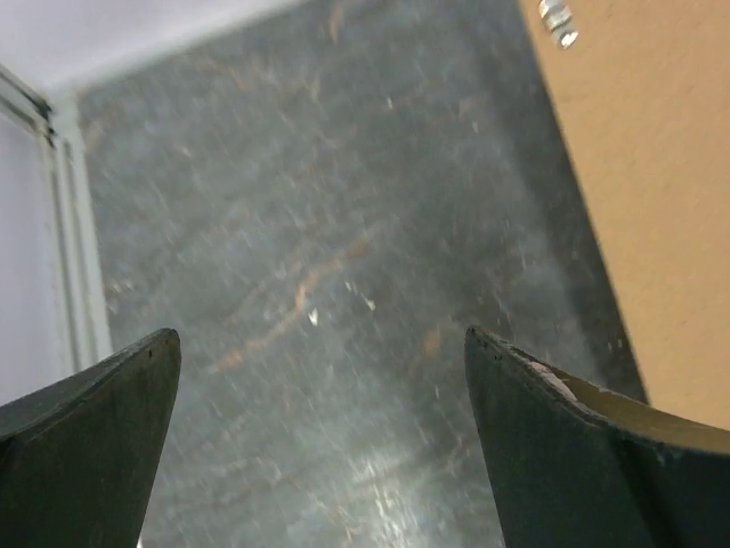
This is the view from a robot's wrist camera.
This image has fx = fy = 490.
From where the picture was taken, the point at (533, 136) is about 42.3 centimeters away.
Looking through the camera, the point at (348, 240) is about 41.9 centimeters away.
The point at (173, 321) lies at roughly 42.0 centimeters from the camera.
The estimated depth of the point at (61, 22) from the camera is 46.2 centimeters.
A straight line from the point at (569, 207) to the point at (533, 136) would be 6.9 centimeters long.
